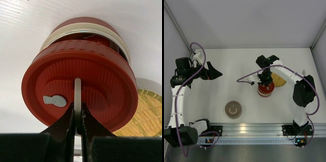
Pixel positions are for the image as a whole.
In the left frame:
Query: Tell me the distance from the camera to the lunch box located at <73, 29>.
Result: Approx. 150 mm.
Query: Which is farther away in this picture, the surface at <90, 70> or the surface at <18, 2>?
Result: The surface at <18, 2>.
Query: The surface at <87, 21> and the red lid located at <104, 88>: which one is nearer to the camera?
Result: The red lid located at <104, 88>.
Query: is the surface at <67, 38> nearer to camera compared to the surface at <75, 44>
Return a boolean.
Result: False
Query: Quick one: depth of the surface at <57, 65>?
Result: Approx. 127 mm.
Query: Calculate the distance from the red lid located at <104, 88> to the lunch box located at <73, 29>.
Result: Approx. 66 mm.
Query: Quick one: depth of the surface at <117, 9>?
Result: Approx. 183 mm.
